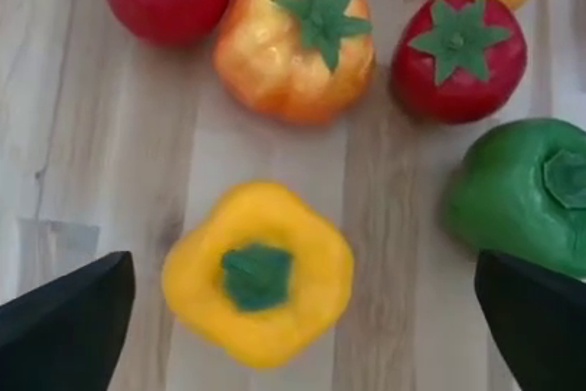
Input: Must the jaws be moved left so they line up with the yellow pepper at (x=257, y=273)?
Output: Yes
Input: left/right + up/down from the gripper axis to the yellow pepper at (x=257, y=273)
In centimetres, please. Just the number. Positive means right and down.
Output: (-1.2, 3.3)
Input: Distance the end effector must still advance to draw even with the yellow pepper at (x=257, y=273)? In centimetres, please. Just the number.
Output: 6.0
